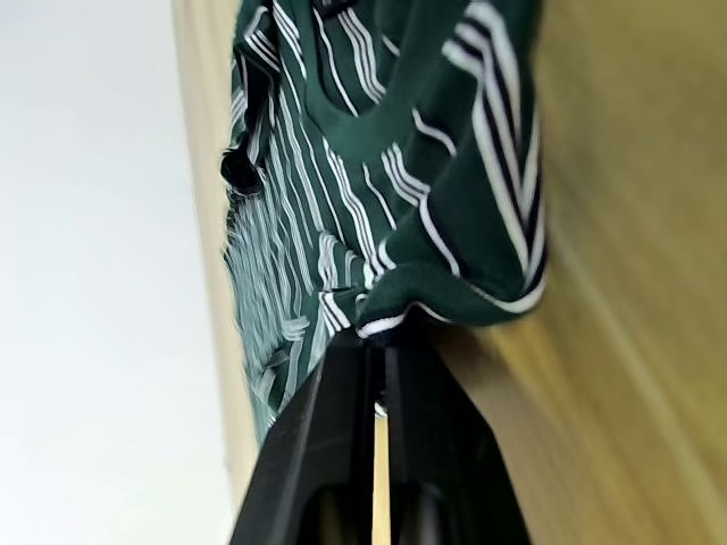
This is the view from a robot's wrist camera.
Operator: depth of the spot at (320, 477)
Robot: It's roughly 5.6 cm from the lens.
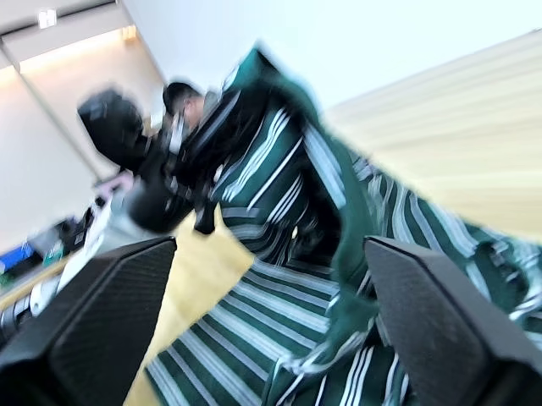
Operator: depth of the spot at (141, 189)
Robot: It's roughly 20.7 cm from the lens.
